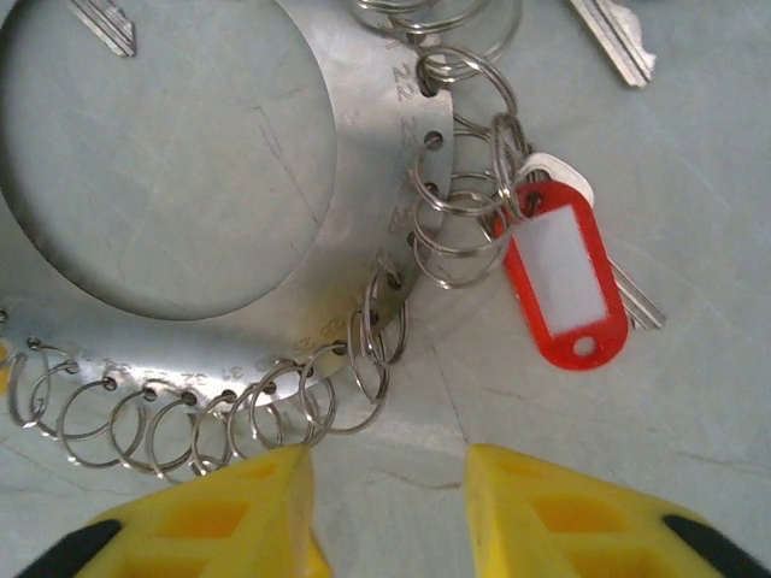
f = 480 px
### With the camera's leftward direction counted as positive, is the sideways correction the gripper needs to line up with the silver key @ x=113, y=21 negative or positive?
positive

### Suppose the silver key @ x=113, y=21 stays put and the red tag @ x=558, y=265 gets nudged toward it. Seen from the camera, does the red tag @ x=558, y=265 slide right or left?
left

